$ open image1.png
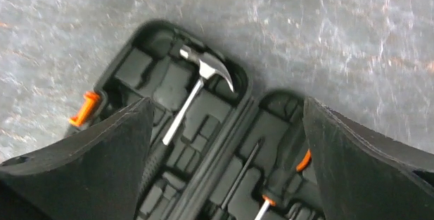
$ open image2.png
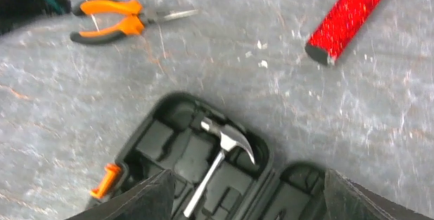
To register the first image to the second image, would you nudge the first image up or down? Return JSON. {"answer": "down"}
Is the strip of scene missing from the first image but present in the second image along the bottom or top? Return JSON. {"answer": "top"}
